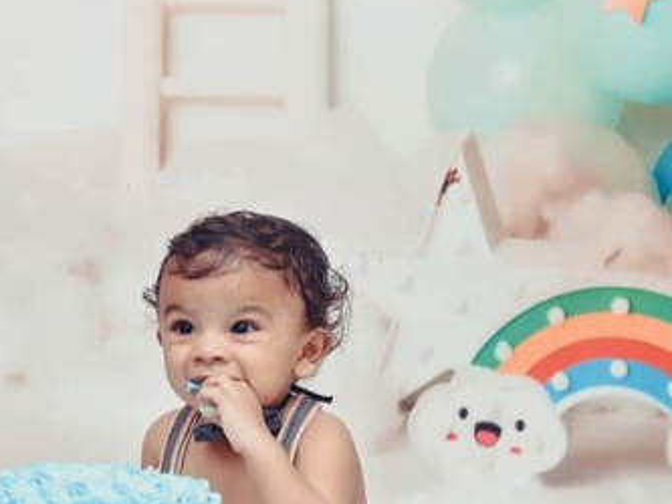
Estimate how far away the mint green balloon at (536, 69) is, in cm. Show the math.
Edges: (429, 115), (620, 103)
Real span ≈ 27.4 cm
Apparent span = √((620 − 429)² + (115 − 103)²) = 191 px
Focal length ≈ 1860 px
Depth = focal length × real span / apparent span = 1860 × 27.4 / 191 = 266.8 cm
